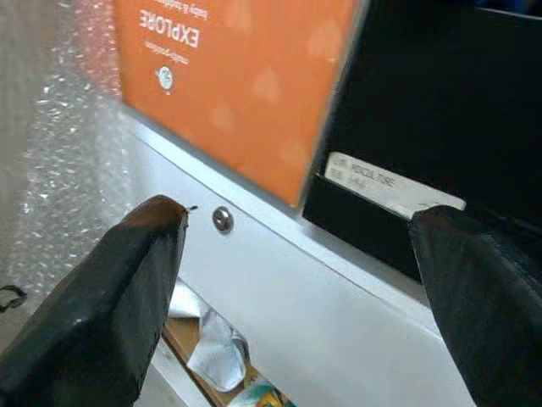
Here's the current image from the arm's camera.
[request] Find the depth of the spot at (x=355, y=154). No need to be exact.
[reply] Approximately 0.16 m.
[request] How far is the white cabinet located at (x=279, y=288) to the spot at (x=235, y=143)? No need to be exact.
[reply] Approximately 0.10 m.
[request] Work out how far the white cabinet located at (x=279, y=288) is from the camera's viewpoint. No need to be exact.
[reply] Approximately 0.24 m.
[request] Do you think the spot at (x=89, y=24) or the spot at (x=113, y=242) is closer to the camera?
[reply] The spot at (x=113, y=242).
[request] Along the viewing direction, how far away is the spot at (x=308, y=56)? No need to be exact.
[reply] Approximately 0.17 m.
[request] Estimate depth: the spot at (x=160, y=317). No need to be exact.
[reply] Approximately 0.08 m.
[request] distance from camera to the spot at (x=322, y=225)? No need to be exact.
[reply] Approximately 0.19 m.
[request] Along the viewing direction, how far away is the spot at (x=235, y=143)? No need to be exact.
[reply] Approximately 0.22 m.
